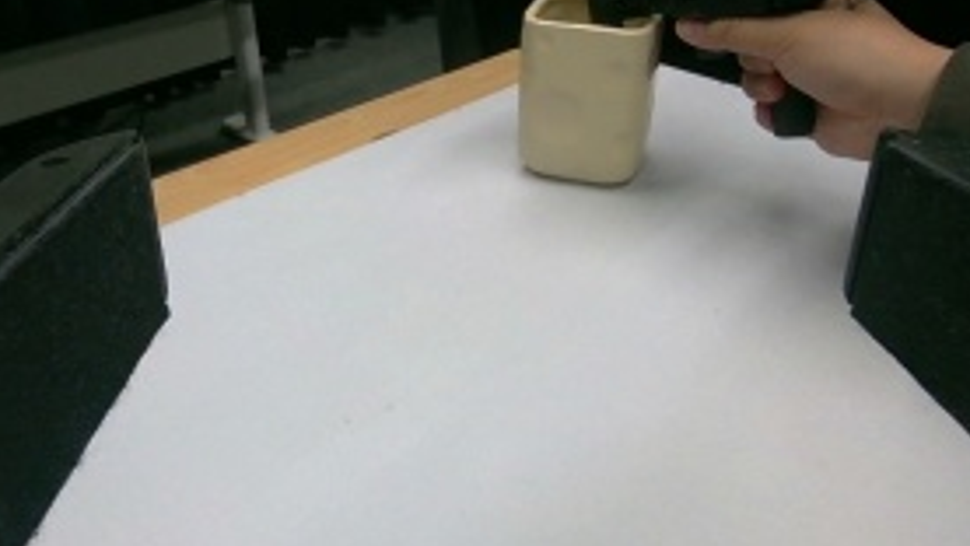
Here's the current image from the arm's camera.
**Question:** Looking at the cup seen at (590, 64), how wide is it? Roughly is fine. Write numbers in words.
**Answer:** eight centimetres

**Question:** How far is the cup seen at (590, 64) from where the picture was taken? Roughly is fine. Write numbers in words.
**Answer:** forty-six centimetres

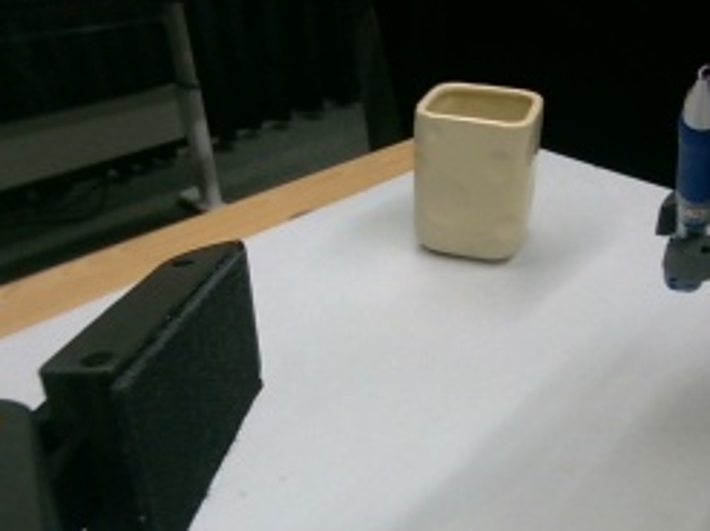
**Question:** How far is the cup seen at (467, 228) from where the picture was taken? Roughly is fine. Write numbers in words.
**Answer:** forty-four centimetres

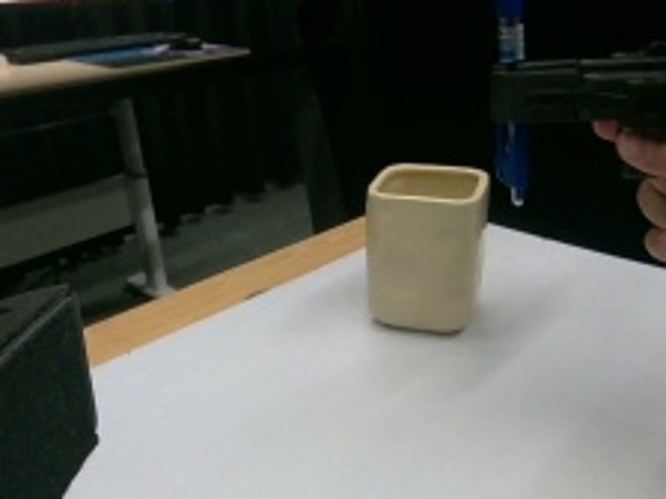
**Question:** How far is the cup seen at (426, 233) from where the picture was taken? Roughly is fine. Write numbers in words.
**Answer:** forty-five centimetres

